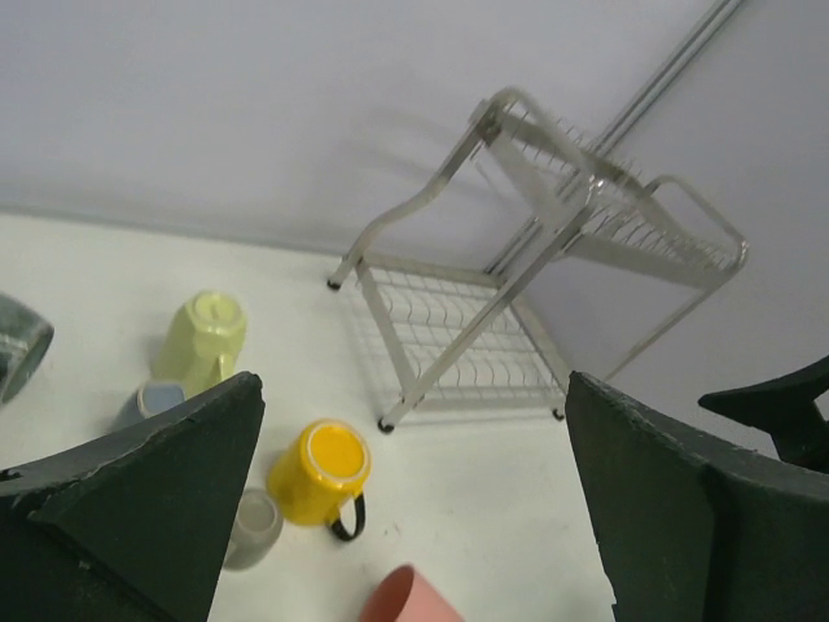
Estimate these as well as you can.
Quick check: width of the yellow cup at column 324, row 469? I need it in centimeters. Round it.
9 cm.
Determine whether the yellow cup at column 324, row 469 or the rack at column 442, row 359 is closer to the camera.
The yellow cup.
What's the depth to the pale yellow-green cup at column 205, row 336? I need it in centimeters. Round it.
51 cm.
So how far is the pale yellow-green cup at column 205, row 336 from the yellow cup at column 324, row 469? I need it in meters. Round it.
0.18 m.
